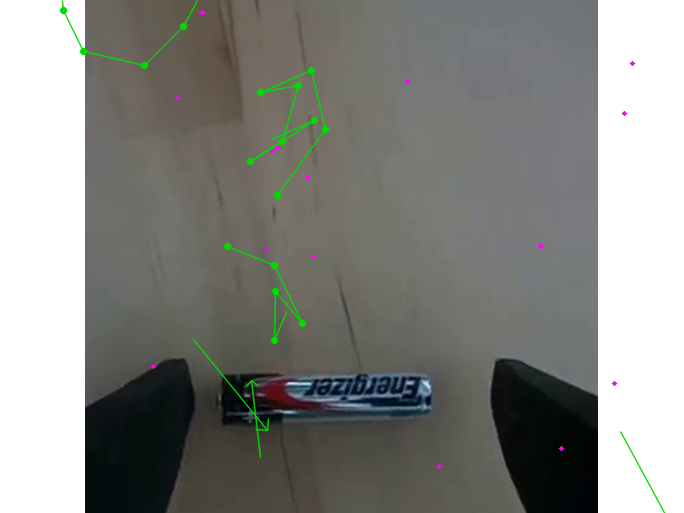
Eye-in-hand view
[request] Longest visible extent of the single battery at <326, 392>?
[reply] 43 mm
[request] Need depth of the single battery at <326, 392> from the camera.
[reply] 106 mm
